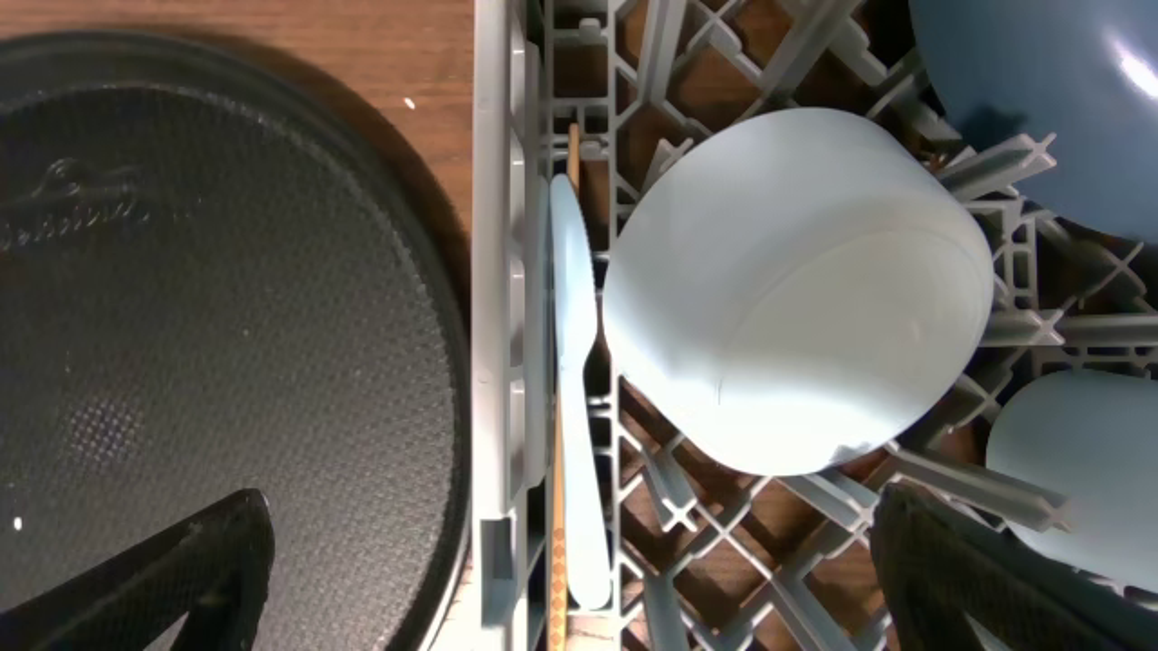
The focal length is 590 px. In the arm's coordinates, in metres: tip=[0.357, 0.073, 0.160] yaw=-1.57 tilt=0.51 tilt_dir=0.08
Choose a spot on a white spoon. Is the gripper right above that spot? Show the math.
White spoon: at (576, 319)
Going straight down, the gripper lands at: (590, 437)
Gap right in the image ≈ -0.006 m
Gap up in the image ≈ 0.048 m
Image right, in the arm's axes = (cos(yaw), sin(yaw)) = (cos(-1.57), sin(-1.57)) = (0.001, -1.000)
Image up, in the arm's axes = (-sin(yaw), cos(yaw)) = (1.000, 0.001)
Move = gap right * image right + gap up * image up = -0.006 * (0.001, -1.000) + 0.048 * (1.000, 0.001) = (0.048, 0.006) m
New position = tip + move = (0.357, 0.073) + (0.048, 0.006) = (0.405, 0.079) m
Length of the move = sqrt(0.048^2 + 0.006^2) = 0.048 m
Lined up (within 0.02 m)? 0.048 >= 0.02, so no
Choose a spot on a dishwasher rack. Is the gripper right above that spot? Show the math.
Dishwasher rack: at (1043, 337)
Going straight down, the gripper lands at: (590, 437)
Gap right in the image ≈ 0.130 m
Gap up in the image ≈ 0.037 m
Image right, in the arm's axes = (cos(yaw), sin(yaw)) = (cos(-1.57), sin(-1.57)) = (0.001, -1.000)
Image up, in the arm's axes = (-sin(yaw), cos(yaw)) = (1.000, 0.001)
Move = gap right * image right + gap up * image up = 0.130 * (0.001, -1.000) + 0.037 * (1.000, 0.001) = (0.037, -0.130) m
New position = tip + move = (0.357, 0.073) + (0.037, -0.130) = (0.394, -0.057) m
Length of the move = sqrt(0.037^2 + (-0.130)^2) = 0.135 m
Lined up (within 0.02 m)? 0.135 >= 0.02, so no
